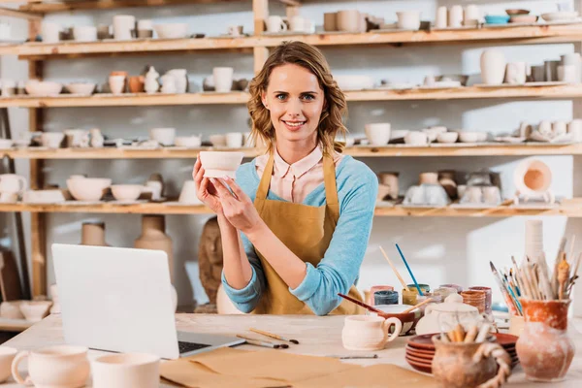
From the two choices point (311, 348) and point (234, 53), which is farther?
point (234, 53)

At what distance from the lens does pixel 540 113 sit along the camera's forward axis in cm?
447

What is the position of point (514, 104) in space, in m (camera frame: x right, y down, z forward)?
(1.23, -0.49, 4.49)

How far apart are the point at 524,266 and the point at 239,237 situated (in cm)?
90

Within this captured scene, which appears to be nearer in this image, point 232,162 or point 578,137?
point 232,162

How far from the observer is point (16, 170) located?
5172 mm

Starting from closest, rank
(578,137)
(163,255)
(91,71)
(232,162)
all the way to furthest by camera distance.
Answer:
(163,255), (232,162), (578,137), (91,71)

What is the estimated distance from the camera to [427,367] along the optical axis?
1.62 metres

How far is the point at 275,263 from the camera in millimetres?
2250

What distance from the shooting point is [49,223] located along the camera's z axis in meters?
5.18

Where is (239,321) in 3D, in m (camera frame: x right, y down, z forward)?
(-0.14, 0.34, 2.16)

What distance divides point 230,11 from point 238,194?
2.94 metres

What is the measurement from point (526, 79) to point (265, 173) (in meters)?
2.20

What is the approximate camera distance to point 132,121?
4984 millimetres

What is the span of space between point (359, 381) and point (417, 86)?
2888 mm

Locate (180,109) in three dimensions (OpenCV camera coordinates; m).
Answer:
(-0.67, -0.51, 4.92)

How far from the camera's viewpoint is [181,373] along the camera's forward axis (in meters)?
1.62

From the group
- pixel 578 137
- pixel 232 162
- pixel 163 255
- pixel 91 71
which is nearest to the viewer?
pixel 163 255

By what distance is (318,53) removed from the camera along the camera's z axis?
2.54 metres

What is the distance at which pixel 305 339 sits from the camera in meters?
1.94

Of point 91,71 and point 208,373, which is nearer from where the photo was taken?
point 208,373

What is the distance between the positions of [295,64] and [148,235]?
94.7 inches

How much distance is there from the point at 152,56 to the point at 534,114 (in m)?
2.25
